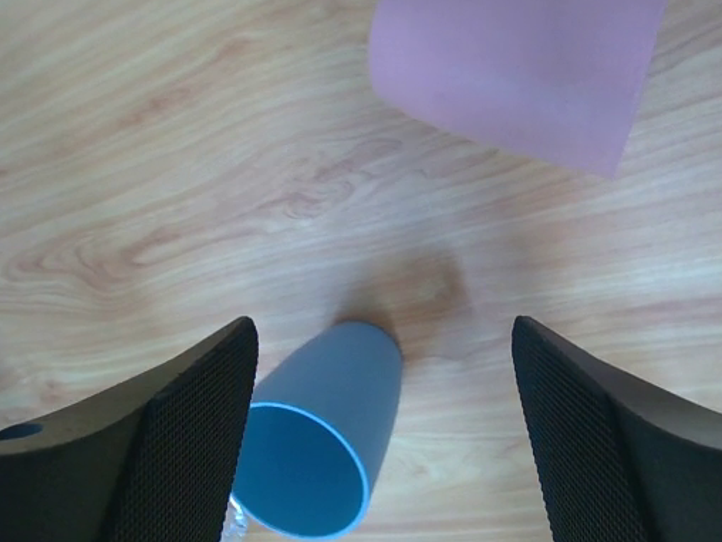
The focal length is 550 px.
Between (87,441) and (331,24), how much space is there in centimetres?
25.1

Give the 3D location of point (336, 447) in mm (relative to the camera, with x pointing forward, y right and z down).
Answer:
(313, -14, 99)

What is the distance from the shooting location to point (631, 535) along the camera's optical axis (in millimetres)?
76

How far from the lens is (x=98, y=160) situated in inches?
13.96

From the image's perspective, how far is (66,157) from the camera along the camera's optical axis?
362 millimetres

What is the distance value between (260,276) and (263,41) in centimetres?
13.7

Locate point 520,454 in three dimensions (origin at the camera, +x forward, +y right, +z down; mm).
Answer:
(334, 98, 112)

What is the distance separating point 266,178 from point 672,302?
0.750 ft

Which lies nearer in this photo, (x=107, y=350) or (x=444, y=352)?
(x=444, y=352)

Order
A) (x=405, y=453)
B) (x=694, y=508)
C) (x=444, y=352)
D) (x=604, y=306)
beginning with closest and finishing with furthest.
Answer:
1. (x=694, y=508)
2. (x=604, y=306)
3. (x=444, y=352)
4. (x=405, y=453)

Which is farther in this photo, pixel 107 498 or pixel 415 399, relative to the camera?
pixel 415 399

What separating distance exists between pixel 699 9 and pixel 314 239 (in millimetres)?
220

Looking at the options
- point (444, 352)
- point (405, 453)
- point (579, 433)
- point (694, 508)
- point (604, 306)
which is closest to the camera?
point (694, 508)

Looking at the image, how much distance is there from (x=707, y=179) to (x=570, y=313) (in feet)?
0.304

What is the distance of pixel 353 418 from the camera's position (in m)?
0.248

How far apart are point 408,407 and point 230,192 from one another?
0.171 meters

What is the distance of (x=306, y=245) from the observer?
0.328 meters

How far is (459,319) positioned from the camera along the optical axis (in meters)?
0.313

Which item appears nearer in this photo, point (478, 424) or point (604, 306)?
point (604, 306)

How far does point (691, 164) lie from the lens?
24.4 centimetres

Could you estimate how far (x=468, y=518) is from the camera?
36.6 cm

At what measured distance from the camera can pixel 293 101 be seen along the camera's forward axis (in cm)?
29.7

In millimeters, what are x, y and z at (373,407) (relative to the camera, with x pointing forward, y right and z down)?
(266, 6, 65)
